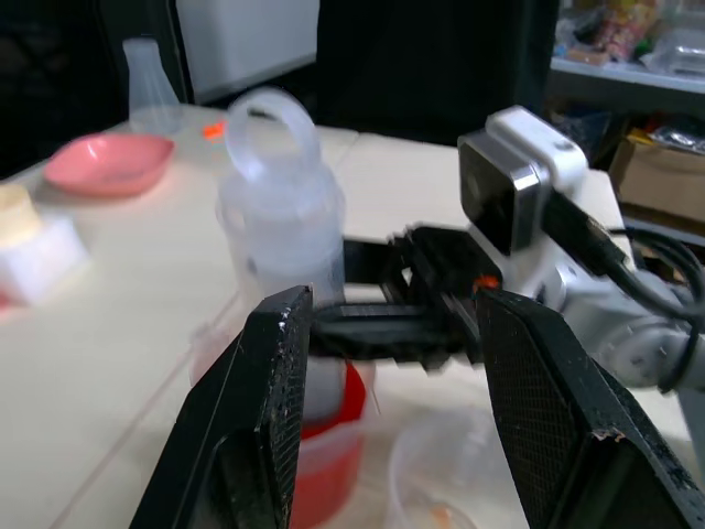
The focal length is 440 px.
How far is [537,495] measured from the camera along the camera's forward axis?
0.229 feet

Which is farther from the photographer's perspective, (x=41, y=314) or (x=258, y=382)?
(x=41, y=314)

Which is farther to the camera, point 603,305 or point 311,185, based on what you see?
point 603,305

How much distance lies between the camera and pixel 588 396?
0.203 ft

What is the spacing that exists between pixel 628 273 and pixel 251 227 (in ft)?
0.41

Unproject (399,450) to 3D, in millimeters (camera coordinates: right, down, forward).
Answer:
(25, 96, 225)

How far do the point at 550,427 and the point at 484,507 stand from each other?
249 mm

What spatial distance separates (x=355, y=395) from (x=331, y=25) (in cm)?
76.3

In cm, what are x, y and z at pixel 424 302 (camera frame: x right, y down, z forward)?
(3.2, 1.6, 18.7)

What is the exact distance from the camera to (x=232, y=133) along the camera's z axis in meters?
0.14

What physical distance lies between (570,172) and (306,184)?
0.303ft

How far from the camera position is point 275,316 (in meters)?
0.08

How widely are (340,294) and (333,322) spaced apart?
0.086 ft

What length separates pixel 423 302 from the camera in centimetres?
18.8

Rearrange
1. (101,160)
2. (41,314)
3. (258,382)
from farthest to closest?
(101,160) → (41,314) → (258,382)

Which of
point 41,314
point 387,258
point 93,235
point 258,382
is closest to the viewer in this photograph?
point 258,382

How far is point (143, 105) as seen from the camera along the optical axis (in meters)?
0.68

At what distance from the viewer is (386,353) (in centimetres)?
16.6

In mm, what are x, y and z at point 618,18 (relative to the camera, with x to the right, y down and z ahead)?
(846, -784, 1354)

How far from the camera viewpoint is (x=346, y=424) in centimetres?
20.2

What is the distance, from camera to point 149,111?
2.229ft

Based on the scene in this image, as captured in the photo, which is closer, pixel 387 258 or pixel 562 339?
pixel 562 339

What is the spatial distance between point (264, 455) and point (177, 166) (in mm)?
628
